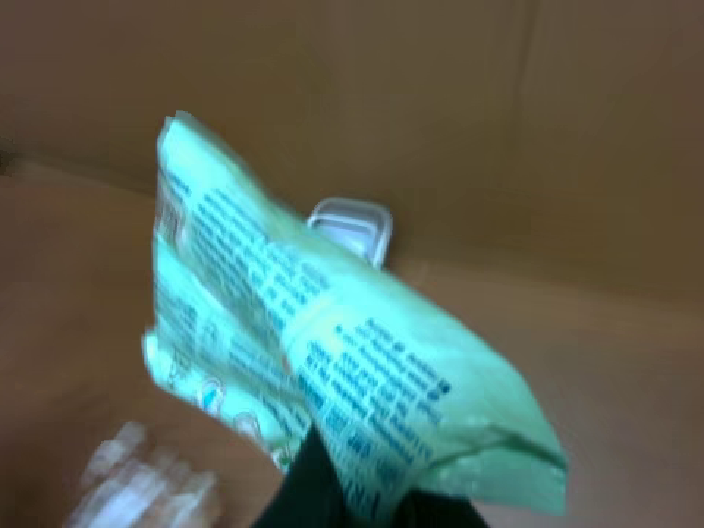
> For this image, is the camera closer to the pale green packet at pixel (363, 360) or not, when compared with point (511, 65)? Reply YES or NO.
YES
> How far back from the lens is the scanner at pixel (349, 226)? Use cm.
48
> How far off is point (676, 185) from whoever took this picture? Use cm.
38
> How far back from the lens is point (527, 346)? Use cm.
47
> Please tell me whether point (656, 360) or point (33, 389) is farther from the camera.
point (33, 389)
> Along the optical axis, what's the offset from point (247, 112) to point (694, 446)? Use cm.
-11
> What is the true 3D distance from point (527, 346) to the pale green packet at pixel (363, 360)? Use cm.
44
